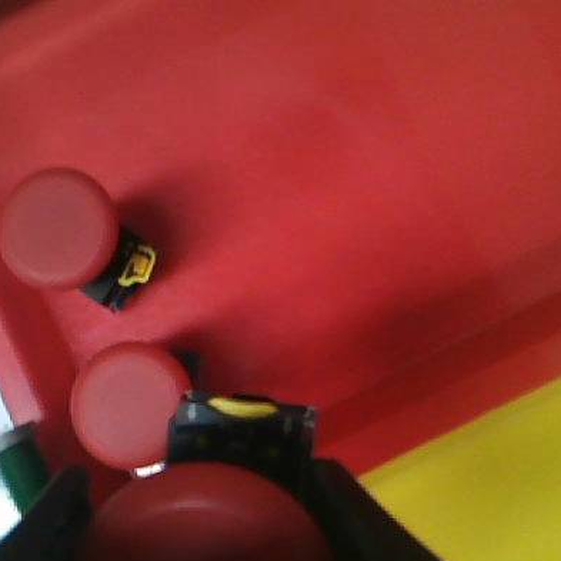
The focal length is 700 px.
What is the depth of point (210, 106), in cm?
29.8
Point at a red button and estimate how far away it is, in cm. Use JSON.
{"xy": [59, 229], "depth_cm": 22.3}
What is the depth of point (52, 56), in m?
0.306
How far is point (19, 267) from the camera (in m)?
0.224
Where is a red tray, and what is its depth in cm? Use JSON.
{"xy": [394, 203], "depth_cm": 28.7}
